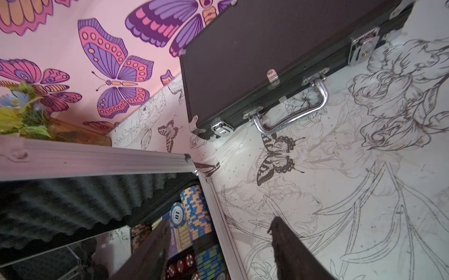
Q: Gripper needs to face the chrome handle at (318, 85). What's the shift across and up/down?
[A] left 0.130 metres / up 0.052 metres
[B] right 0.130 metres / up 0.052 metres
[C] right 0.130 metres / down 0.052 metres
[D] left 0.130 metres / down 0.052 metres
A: B
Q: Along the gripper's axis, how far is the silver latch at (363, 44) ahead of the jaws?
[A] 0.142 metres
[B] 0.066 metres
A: A
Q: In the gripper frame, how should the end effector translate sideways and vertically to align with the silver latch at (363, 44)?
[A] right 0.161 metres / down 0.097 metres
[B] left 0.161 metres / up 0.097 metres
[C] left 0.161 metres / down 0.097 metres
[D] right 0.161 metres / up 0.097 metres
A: D
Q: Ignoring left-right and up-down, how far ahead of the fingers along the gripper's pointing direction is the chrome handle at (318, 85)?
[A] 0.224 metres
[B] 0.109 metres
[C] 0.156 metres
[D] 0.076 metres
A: C
